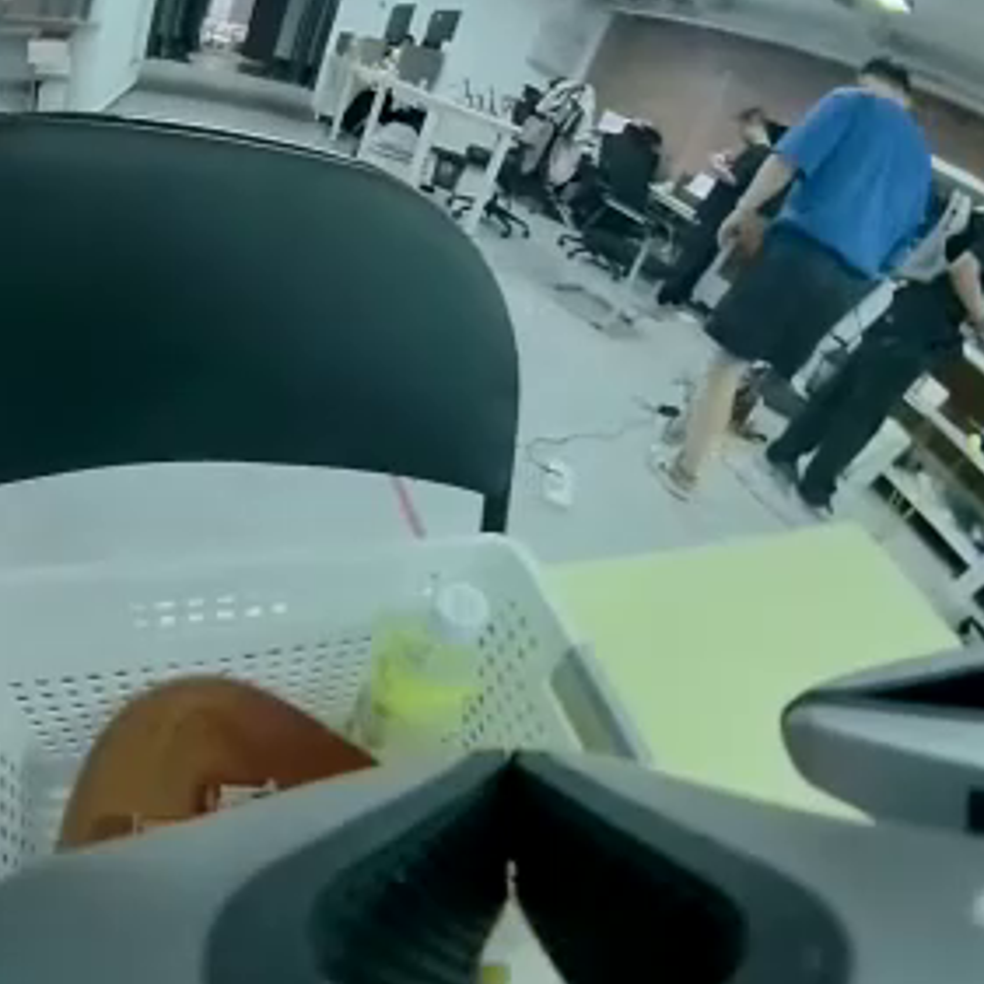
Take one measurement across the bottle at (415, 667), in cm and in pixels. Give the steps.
Actual size ≈ 6.0 cm
Edges: (374, 656), (475, 684)
Apparent size = √((475 − 374)² + (684 − 656)²) = 105 px
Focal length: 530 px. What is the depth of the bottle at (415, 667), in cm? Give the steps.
Distance = focal length × actual size / apparent size = 530 × 6.0 / 105 = 30.3 cm
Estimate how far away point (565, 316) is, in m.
2.695
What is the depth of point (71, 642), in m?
0.223
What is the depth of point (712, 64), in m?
4.113
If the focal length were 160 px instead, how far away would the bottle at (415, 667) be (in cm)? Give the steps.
Distance = focal length × actual size / apparent size = 160 × 6.0 / 105 = 9.1 cm
